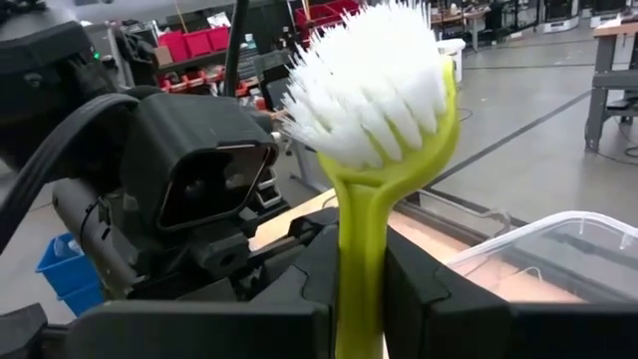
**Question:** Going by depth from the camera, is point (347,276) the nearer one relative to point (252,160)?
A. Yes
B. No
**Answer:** A

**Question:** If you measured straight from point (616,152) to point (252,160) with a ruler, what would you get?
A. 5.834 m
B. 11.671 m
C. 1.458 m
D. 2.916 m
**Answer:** D

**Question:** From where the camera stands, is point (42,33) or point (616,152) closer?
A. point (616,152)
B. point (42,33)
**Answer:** B

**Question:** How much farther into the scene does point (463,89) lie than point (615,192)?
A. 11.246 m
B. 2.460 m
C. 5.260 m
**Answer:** B

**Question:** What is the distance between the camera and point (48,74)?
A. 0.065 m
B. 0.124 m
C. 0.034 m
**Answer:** B

